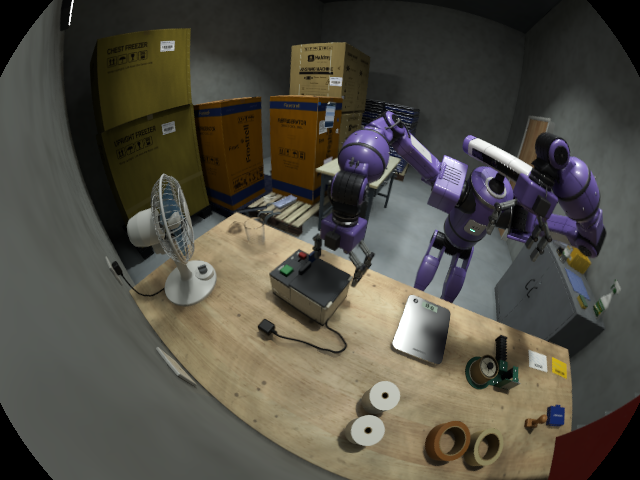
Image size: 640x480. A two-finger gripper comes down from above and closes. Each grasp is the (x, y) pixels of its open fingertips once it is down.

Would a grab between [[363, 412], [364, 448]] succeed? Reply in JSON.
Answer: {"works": true}

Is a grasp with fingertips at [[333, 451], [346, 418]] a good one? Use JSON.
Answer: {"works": false, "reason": "slips"}

